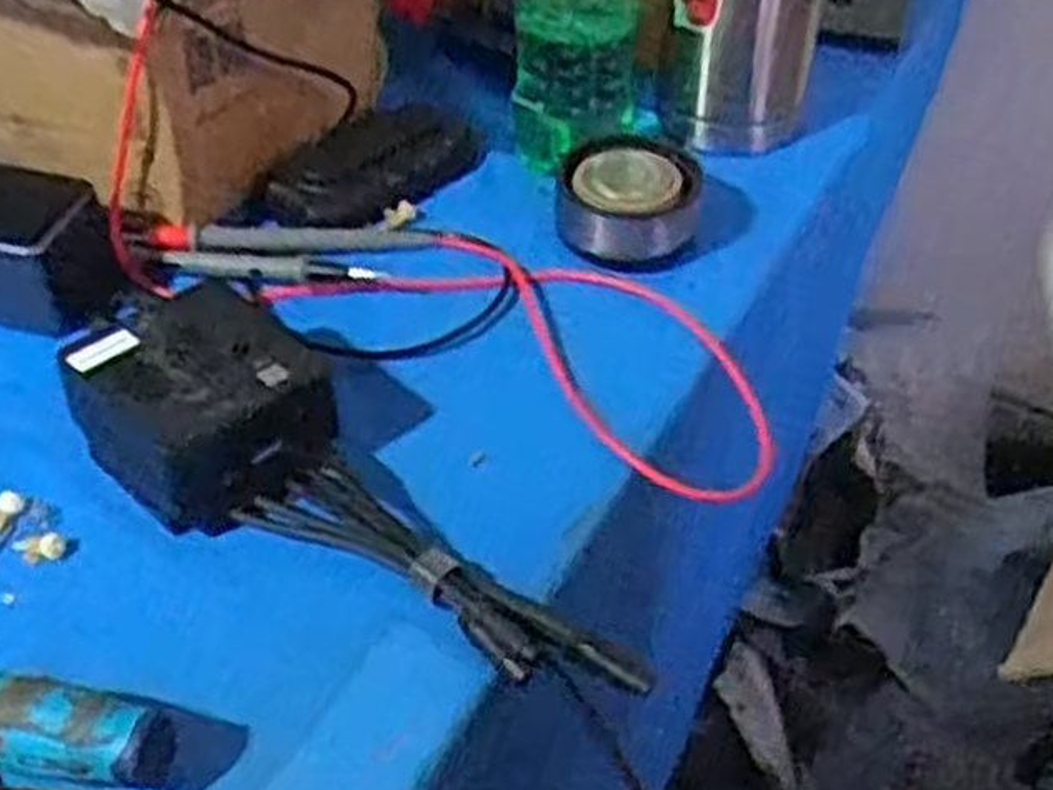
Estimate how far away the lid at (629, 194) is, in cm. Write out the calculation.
Endpoints: (554, 201), (702, 201)
Physical size ≈ 7.1 cm
Apparent size = 702 - 554 = 148 px
Focal length ≈ 1310 px
Distance from the camera = focal length × physical size / apparent size = 1310 × 7.1 / 148 = 62.8 cm
